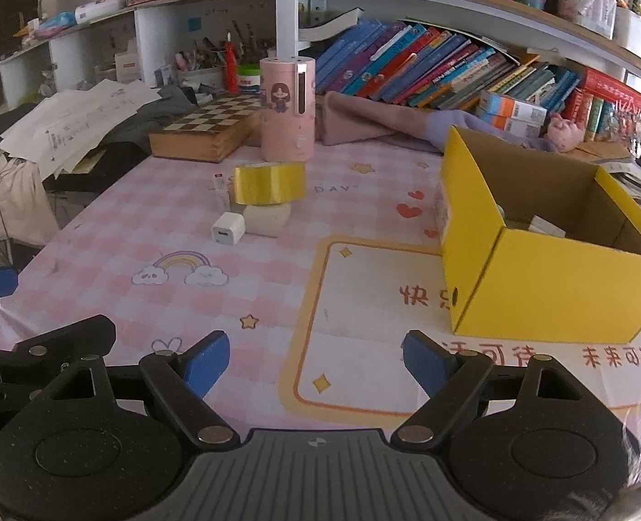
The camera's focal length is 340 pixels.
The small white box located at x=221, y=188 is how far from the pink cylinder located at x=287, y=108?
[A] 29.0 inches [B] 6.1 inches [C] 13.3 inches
B
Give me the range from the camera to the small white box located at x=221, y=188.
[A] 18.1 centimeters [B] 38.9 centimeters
B
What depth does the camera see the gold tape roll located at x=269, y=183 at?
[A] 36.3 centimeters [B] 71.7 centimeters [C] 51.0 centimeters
A
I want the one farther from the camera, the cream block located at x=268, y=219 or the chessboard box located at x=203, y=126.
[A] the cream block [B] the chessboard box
B
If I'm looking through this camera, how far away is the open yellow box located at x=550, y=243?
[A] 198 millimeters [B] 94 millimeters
A
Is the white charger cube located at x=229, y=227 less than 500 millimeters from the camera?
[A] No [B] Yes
B
